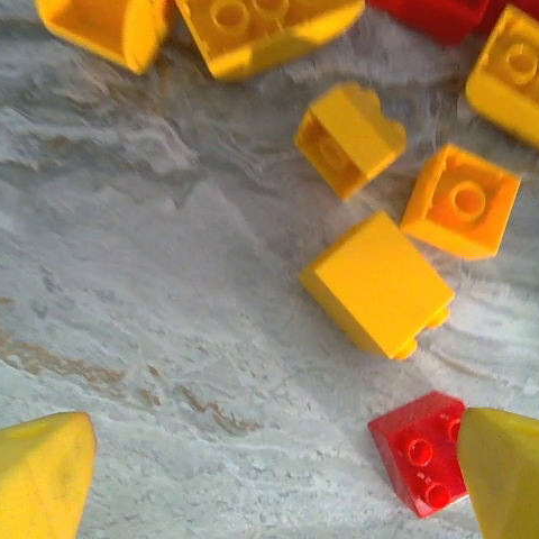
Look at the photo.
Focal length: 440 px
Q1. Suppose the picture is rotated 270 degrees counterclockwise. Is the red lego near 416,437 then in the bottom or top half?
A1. bottom

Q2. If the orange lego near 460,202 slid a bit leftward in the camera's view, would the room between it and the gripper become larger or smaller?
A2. smaller

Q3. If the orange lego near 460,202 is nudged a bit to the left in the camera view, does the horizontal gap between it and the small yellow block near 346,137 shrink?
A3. yes

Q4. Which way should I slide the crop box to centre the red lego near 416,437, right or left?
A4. right

